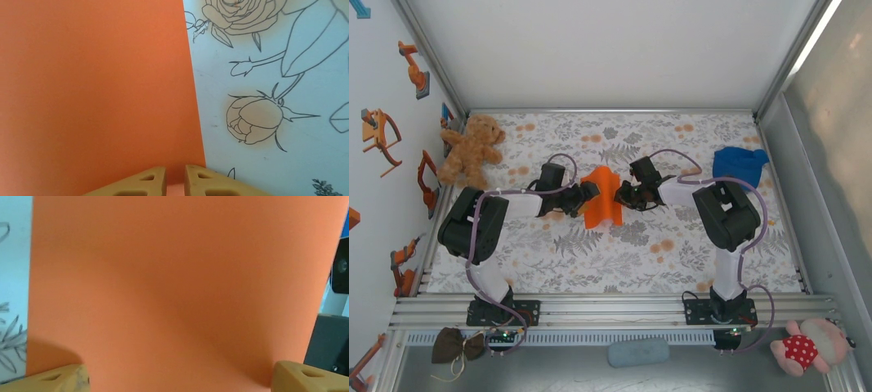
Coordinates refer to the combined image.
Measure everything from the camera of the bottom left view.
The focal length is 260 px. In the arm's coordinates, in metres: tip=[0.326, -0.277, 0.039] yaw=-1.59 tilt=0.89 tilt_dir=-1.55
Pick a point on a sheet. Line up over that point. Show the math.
Sheet: at (190, 265)
Spot straight below the gripper: (172, 371)
Gap right in the image ~ 0.012 m
Gap up in the image ~ 0.037 m
Image right, in the arm's axes = (cos(yaw), sin(yaw)) = (cos(-1.59), sin(-1.59)) = (-0.019, -1.000)
Image up, in the arm's axes = (-sin(yaw), cos(yaw)) = (1.000, -0.019)
Move = gap right * image right + gap up * image up = 0.012 * (-0.019, -1.000) + 0.037 * (1.000, -0.019) = (0.037, -0.013) m
New position = tip + move = (0.326, -0.277) + (0.037, -0.013) = (0.363, -0.290) m
Distance to move = sqrt(0.037**2 + (-0.013)**2) = 0.039 m
Lined up before the move (within 0.02 m)? 0.039 >= 0.02, so no
